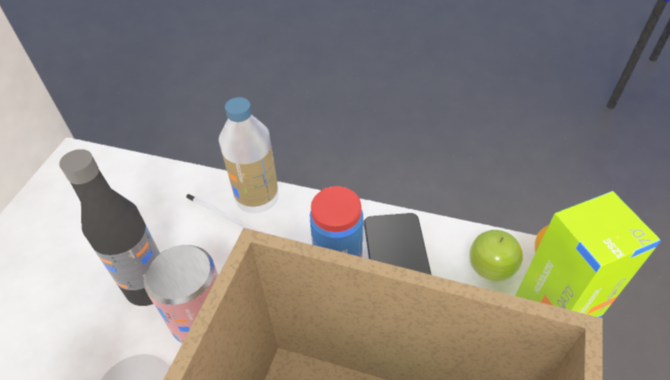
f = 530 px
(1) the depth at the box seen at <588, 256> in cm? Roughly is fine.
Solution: Somewhere near 46cm.
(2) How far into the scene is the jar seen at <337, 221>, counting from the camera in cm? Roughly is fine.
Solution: 58cm or so.
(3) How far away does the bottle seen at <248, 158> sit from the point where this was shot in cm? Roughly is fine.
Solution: Looks like 67cm.
